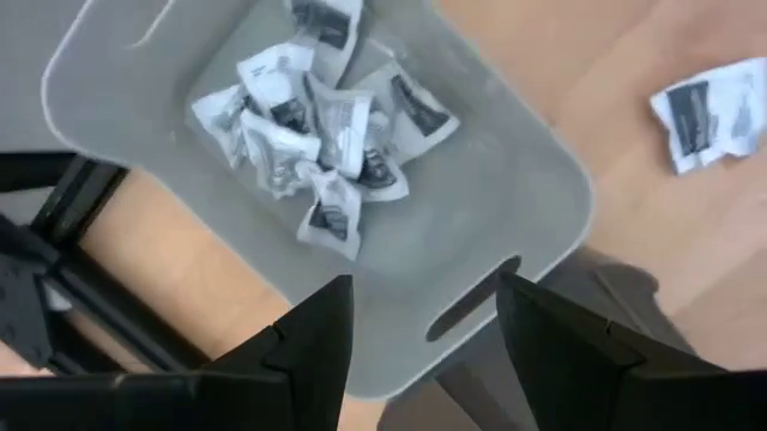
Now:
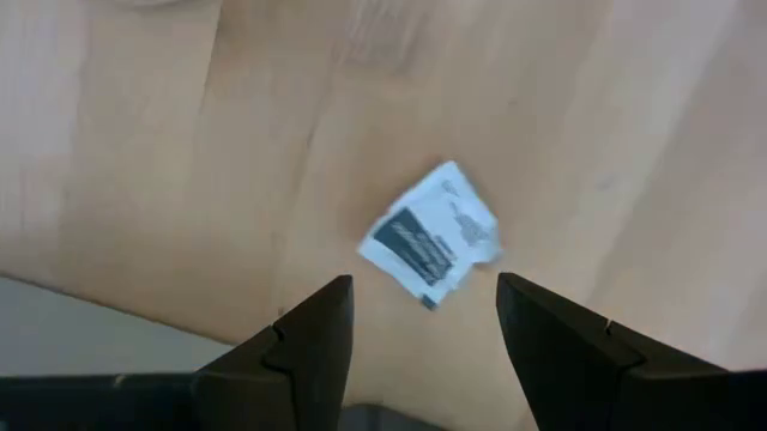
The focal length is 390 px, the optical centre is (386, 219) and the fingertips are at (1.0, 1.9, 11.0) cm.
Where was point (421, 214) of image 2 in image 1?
[713, 92]
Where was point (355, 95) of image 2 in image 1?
out of view
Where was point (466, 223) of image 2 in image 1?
[744, 115]
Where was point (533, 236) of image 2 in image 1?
out of view
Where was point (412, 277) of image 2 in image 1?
[676, 141]
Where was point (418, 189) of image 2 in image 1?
[726, 70]
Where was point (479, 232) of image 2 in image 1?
[748, 128]
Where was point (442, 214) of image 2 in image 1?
[732, 99]
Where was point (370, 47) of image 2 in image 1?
out of view
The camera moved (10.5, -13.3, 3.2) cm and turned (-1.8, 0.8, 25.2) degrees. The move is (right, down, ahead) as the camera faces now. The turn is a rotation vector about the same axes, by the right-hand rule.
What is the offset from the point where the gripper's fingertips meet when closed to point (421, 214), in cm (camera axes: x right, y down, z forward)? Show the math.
Match in image 1: (713, 92)
Lens distortion: small
Without the rotation = (713, 92) rotated by (1.8, -0.8, -25.2) degrees = (621, -47)
Parallax in y = -47 − 214 = -261 px
Pixels from centre = -47 − 219 = -266 px
Depth = (focal length × move down − pixels from centre × move ahead) ÷ parallax = (390 × (-13.3) − (-266) × 3.2) ÷ (-261) = (-5187 − (-851.2)) ÷ (-261) = -4335.8 ÷ (-261) = 16.6 cm
Right of the camera = (x − centre x) × depth ÷ focal length = (421 − 386) × 16.6 ÷ 390 = 1.5 cm
Down from the camera = (y − centre y) × depth ÷ focal length = (214 − 219) × 16.6 ÷ 390 = -0.2 cm
Offset = (right, down, depth) − fingertips = (1.5, -0.2, 16.6) − (1.0, 1.9, 11.0) = (0.5, -2.1, 5.6) cm
Between the fingers? no
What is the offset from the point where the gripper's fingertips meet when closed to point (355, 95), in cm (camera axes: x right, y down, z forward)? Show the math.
Match in image 1: out of view, so can't triangulate
Depth ≈ 16.1 cm
Right of the camera = (x − centre x) × depth ÷ focal length = (355 − 386) × 16.1 ÷ 390 = -1.3 cm
Down from the camera = (y − centre y) × depth ÷ focal length = (95 − 219) × 16.1 ÷ 390 = -5.1 cm
Offset = (right, down, depth) − fingertips = (-1.3, -5.1, 16.1) − (1.0, 1.9, 11.0) = (-2.3, -7.0, 5.1) cm
Between the fingers? no
